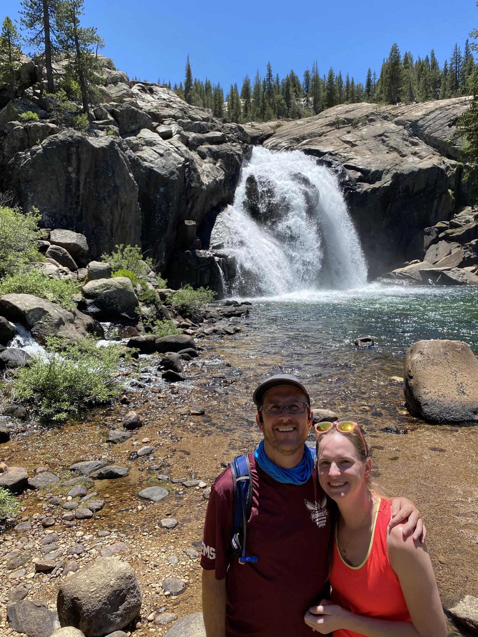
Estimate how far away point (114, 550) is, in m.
4.52
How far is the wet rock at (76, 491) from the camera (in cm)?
568.0
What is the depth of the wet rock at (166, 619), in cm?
363.5
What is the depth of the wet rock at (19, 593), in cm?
383.0
